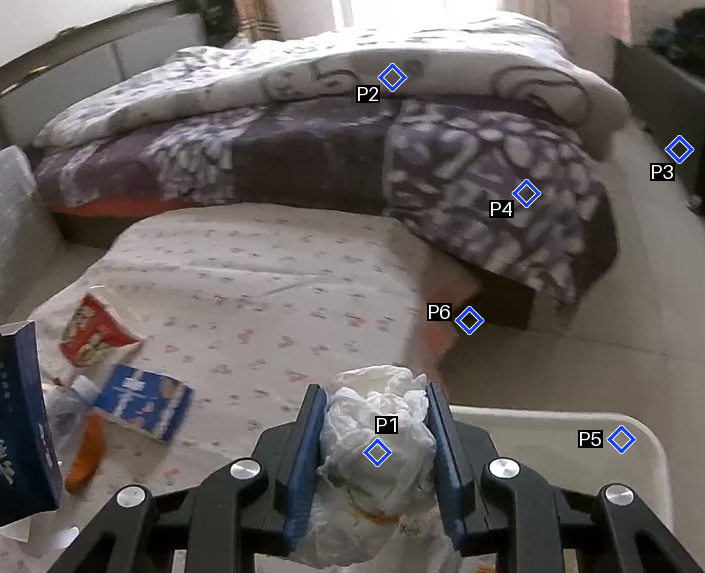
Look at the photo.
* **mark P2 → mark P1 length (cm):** 59.3
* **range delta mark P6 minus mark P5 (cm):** 44.1
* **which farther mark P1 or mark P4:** mark P4
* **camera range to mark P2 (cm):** 54.7
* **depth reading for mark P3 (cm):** 84.3
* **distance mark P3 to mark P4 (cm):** 99.1
